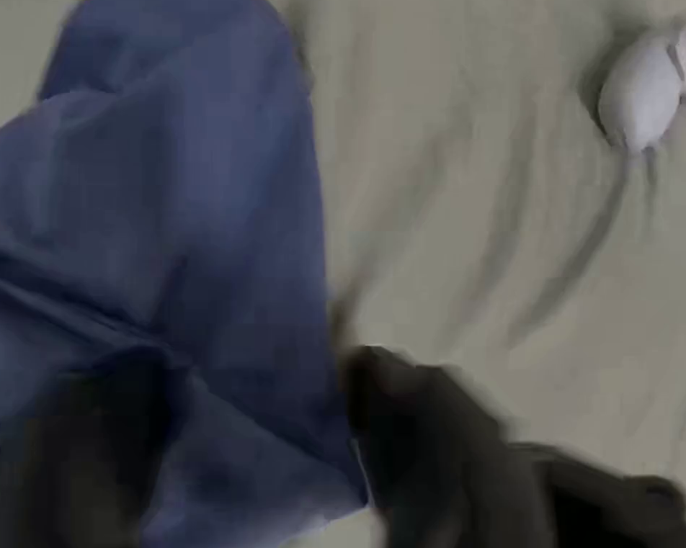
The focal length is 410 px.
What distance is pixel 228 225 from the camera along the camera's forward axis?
11.6 cm

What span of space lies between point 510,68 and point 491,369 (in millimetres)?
116

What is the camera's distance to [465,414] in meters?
0.083

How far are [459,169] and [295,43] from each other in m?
0.072

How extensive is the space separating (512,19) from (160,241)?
0.573ft

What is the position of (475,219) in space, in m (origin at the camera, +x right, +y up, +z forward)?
(0.045, 0.017, 0.133)

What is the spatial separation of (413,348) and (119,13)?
157 millimetres

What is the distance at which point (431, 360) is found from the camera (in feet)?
0.403

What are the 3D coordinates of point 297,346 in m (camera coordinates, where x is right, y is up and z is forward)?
(-0.012, -0.021, 0.117)

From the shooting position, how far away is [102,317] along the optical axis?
0.105 metres

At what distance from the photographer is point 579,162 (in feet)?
0.493

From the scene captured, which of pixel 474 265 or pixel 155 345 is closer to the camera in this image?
pixel 155 345

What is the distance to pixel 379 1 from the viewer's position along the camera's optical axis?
0.138 meters

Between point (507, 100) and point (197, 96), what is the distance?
0.117 m

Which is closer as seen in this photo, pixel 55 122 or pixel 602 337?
pixel 55 122

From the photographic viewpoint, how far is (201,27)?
0.387 feet

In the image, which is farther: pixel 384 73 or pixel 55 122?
pixel 384 73

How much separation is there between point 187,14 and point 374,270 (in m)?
0.111

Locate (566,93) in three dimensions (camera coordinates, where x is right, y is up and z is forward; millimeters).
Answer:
(104, 72, 155)

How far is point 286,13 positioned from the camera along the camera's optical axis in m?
0.129

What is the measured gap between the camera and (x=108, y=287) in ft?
0.343
